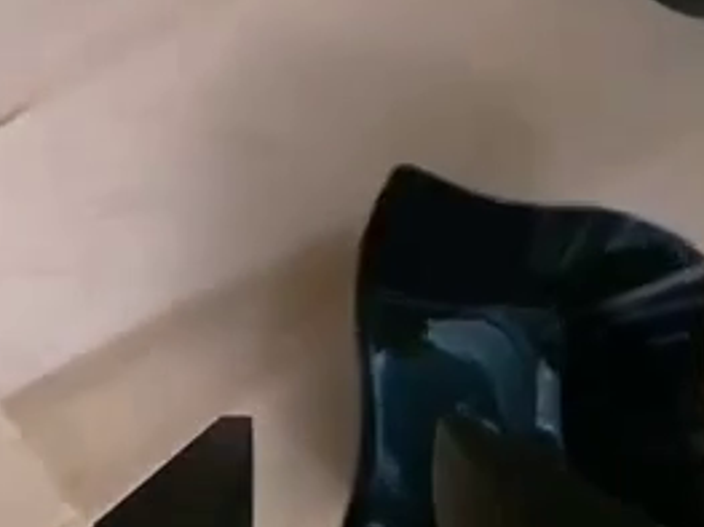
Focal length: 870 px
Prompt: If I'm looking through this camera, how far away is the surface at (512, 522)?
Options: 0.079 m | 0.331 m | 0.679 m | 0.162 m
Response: 0.079 m

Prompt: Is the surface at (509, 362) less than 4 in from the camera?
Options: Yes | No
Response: No

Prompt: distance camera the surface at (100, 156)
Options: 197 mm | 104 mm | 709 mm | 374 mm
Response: 197 mm

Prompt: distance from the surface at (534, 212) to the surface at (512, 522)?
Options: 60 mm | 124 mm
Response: 124 mm

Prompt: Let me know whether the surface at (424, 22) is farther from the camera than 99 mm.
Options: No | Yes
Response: Yes

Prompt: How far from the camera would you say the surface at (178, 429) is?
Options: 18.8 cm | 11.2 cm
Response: 18.8 cm

